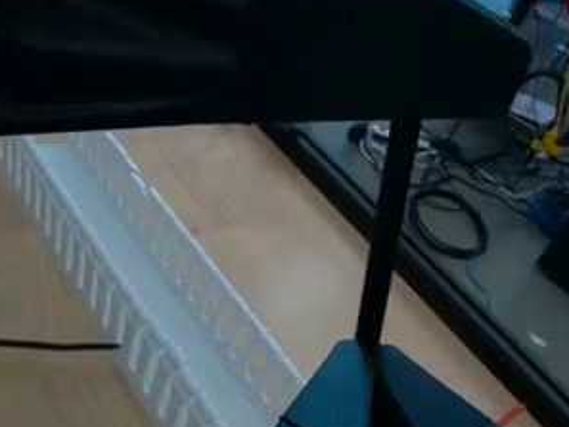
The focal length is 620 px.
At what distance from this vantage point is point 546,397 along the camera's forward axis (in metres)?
0.371

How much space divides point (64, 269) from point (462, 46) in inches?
11.07

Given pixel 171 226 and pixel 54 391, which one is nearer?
pixel 54 391

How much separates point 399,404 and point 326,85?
0.169 feet

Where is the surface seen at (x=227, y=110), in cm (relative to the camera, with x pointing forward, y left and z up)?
(10.4, 0.9, 1.7)

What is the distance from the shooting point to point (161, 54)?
10.0 centimetres

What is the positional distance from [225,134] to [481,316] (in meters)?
0.248

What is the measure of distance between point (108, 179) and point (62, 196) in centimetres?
6.2

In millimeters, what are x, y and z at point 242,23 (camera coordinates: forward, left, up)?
(99, 6, 29)

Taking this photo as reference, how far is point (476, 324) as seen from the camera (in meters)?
0.395

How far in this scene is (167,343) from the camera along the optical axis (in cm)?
26.7

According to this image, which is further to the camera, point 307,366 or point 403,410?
point 307,366

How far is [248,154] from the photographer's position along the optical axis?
19.96 inches

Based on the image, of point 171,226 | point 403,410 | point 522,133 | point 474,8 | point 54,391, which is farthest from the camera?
point 522,133

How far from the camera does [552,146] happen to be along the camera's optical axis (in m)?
2.144

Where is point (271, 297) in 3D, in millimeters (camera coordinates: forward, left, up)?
(387, 8, -53)

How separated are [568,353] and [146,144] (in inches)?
62.21

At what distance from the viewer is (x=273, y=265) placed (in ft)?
1.354

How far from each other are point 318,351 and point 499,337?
0.392ft

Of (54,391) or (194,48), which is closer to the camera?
(194,48)

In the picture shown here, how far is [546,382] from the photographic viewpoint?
37.8 cm

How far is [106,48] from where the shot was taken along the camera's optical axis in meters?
0.097

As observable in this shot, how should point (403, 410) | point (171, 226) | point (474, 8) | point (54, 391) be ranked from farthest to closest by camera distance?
point (171, 226)
point (54, 391)
point (474, 8)
point (403, 410)
